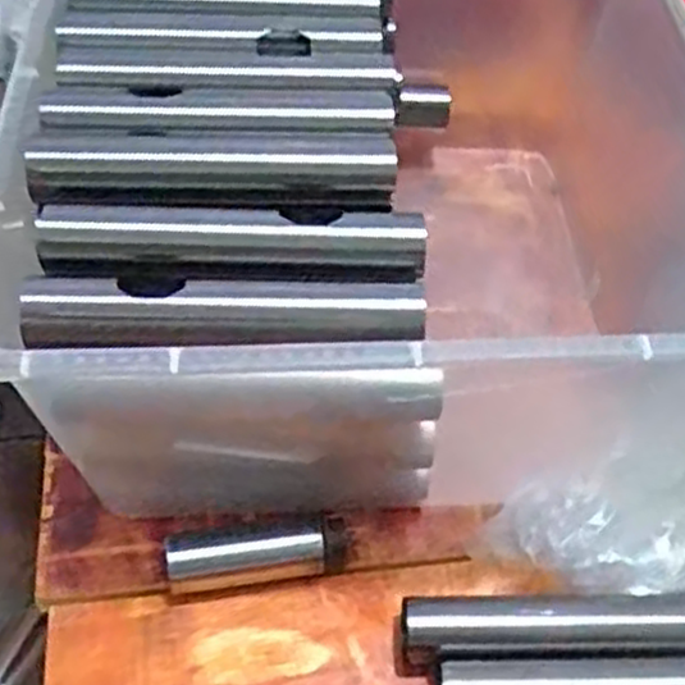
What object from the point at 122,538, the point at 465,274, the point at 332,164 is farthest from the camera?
the point at 465,274

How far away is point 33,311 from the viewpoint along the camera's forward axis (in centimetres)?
33.2

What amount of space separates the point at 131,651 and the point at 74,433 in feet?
0.320

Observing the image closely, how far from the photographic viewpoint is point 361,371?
336 millimetres

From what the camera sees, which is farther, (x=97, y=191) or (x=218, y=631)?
(x=218, y=631)

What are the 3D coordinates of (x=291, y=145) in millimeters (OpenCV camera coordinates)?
(-20, -78, 380)

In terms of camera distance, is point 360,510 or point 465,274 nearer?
point 360,510

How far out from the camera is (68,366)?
1.012 ft

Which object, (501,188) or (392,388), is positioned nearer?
(392,388)

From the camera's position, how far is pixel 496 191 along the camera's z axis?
1.854 ft

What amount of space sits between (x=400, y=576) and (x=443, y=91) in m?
0.283

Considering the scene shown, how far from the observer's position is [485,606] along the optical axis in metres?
0.388

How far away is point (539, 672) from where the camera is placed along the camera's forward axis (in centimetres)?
36.9

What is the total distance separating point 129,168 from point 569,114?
307 mm

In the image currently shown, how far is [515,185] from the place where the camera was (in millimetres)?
566

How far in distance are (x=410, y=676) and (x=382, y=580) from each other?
44 millimetres

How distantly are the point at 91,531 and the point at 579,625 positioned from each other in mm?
212

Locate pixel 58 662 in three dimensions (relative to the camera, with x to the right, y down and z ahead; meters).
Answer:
(-0.113, 0.127, 0.386)

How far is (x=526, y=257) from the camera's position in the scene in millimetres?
541

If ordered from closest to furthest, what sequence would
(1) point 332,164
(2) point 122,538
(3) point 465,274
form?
(1) point 332,164 → (2) point 122,538 → (3) point 465,274

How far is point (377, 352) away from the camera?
31.8 centimetres

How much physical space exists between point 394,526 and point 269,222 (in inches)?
6.06

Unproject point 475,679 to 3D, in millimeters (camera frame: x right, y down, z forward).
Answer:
(51, 130, 366)
